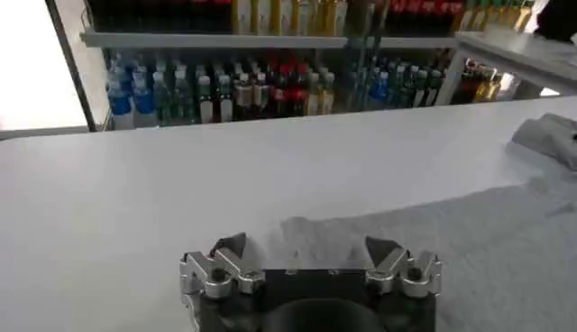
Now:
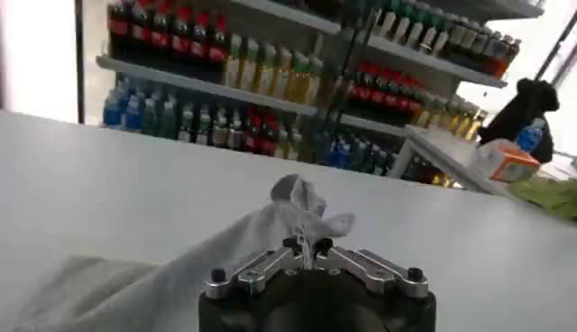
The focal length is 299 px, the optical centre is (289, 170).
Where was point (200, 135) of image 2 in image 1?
[224, 101]
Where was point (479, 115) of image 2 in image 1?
[526, 0]
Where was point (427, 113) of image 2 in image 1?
[470, 12]
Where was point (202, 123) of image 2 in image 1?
[222, 86]
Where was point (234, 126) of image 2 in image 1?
[259, 81]
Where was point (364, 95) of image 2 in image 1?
[399, 6]
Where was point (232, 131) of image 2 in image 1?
[257, 87]
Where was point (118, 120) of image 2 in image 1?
[128, 107]
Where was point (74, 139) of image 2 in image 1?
[148, 157]
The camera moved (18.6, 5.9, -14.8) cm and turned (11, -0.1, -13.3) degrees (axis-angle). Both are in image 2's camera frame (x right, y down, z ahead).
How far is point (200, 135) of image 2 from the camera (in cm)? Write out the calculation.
Same point in image 1: (224, 101)
Lens distortion: small
With the camera's turn undone = (224, 101) rotated by (-11, 0.1, 13.3) degrees = (237, 147)
Shift in x = 237 - 200 = 37 px
Pixels from centre = 237 - 289 = -52 px
Depth = (focal length * move right - pixels from centre * move ahead) / shift = (299 * 18.6 - (-52) * (-14.8)) / 37 = (5561.4 - 769.6) / 37 = 4791.8 / 37 = 129.5 cm
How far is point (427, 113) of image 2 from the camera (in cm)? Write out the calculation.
Same point in image 1: (470, 12)
Lens distortion: small
With the camera's turn undone = (470, 12) rotated by (-11, 0.1, 13.3) degrees = (482, 120)
Shift in x = 482 - 427 = 55 px
Pixels from centre = 482 - 289 = 193 px
Depth = (focal length * move right - pixels from centre * move ahead) / shift = (299 * 18.6 - 193 * (-14.8)) / 55 = (5561.4 - (-2856.4)) / 55 = 8417.8 / 55 = 153.1 cm
